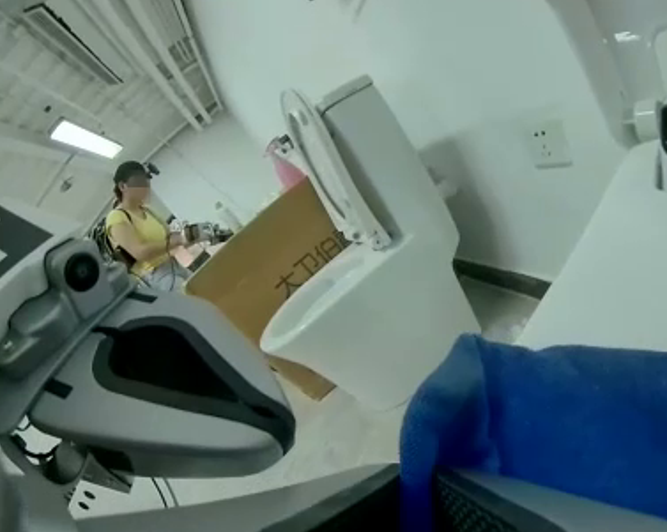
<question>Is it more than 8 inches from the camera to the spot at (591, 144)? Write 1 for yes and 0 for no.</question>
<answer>1</answer>
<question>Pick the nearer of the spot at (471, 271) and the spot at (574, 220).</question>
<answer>The spot at (574, 220).</answer>
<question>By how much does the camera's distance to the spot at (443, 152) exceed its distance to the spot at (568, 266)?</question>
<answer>22.6 inches.</answer>
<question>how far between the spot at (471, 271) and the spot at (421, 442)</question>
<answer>38.0 inches.</answer>
